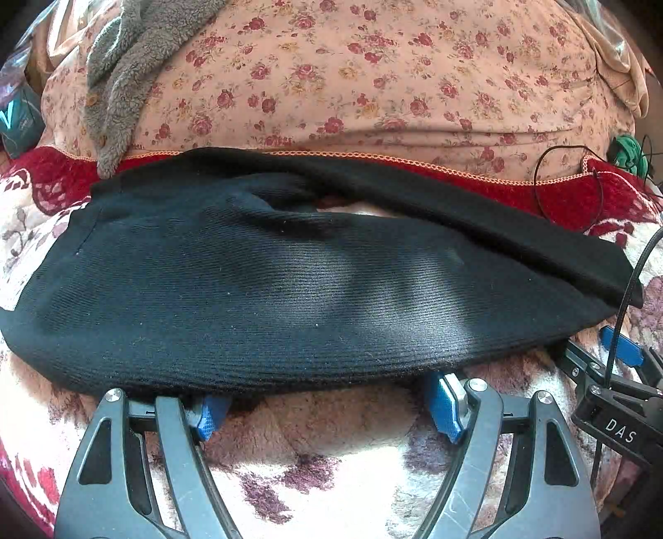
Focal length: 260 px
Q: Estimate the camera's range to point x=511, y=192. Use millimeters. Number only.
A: 287
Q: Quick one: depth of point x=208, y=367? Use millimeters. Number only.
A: 79
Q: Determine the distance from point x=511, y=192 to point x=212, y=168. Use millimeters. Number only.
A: 387
